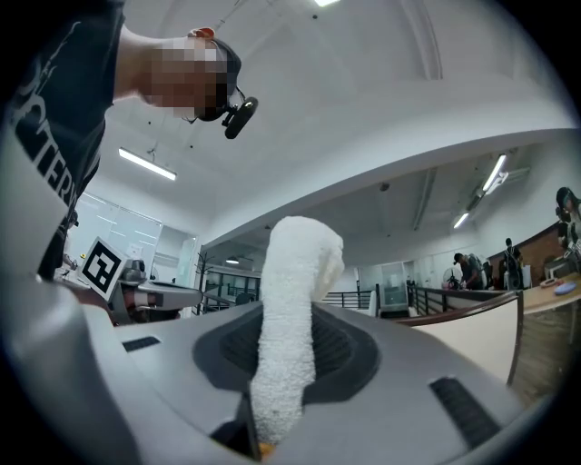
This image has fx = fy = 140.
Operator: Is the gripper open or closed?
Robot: The gripper appears to be closed on the white object.
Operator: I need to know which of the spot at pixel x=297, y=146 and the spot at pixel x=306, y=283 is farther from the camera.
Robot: The spot at pixel x=297, y=146.
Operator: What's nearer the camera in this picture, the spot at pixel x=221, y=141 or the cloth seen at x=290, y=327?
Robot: The cloth seen at x=290, y=327.
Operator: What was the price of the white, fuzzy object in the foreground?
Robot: The photo cannot reveal its price.
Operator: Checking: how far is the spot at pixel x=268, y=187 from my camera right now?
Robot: Approximately 1.91 m.
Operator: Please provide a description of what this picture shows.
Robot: A wide-angle view shows a white, fuzzy cloth-like object standing upright above a grey and black surface, with a person wearing a head-mounted device leaning in at the upper left and a large white-walled room with other people in the background.
